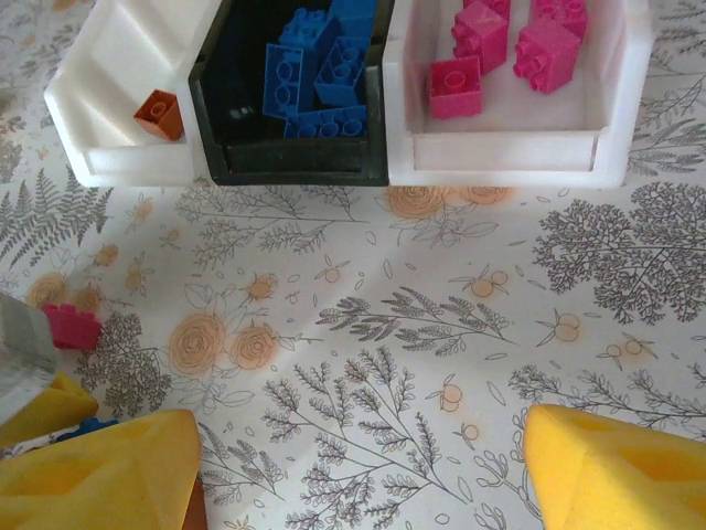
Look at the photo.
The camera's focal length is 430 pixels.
Query: Turned a quarter turn clockwise, would the brown-orange lego seen at (158, 115) sit above the pink lego seen at (455, 87) in the picture?
Result: yes
Query: If the gripper were directly over the brown-orange lego seen at (158, 115) but should be over the pink lego seen at (455, 87), which way should it shift to correct the error, left or right?
Result: right
